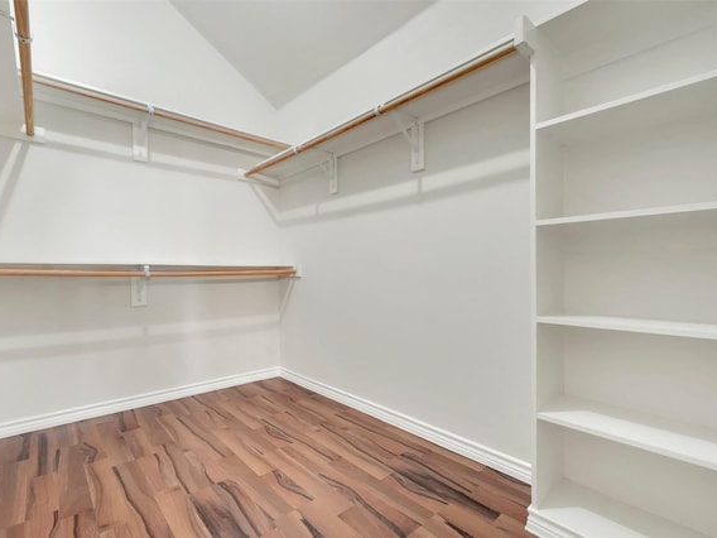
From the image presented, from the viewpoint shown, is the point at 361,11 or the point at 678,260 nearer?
the point at 678,260

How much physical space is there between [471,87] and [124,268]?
2.24m

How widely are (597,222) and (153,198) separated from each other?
8.27ft

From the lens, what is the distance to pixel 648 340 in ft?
3.84

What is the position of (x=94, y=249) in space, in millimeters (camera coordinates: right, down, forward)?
(-1596, -118, 2224)

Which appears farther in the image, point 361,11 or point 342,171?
point 342,171

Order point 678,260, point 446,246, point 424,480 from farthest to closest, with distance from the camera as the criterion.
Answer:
point 446,246 → point 424,480 → point 678,260

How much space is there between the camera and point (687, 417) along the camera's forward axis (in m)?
1.10

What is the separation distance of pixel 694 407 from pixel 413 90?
4.98 ft

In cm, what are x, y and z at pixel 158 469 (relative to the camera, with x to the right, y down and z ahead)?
(-89, 89, 163)

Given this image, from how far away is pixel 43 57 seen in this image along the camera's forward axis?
207 cm

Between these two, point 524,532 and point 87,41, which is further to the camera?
point 87,41

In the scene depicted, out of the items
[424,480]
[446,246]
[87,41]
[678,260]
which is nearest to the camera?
[678,260]

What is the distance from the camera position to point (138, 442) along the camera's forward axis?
188cm

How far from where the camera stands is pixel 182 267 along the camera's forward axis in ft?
8.19

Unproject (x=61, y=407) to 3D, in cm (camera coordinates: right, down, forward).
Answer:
(-172, 80, 214)

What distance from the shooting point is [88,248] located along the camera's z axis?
221cm

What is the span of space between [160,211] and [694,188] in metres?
2.75

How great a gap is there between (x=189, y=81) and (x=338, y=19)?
120cm

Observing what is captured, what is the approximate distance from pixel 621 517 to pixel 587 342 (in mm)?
552

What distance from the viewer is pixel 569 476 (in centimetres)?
133

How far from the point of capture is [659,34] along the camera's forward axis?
1.12 metres

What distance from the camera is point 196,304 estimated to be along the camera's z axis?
2.62m
